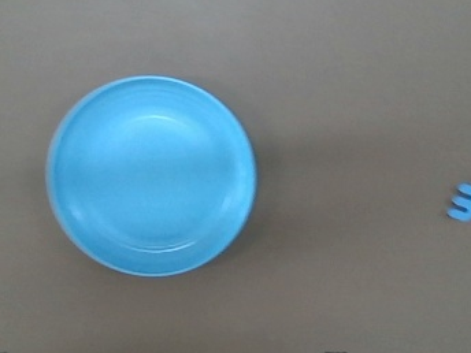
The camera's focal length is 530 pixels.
width of the blue plate in scene - 0.199 m.
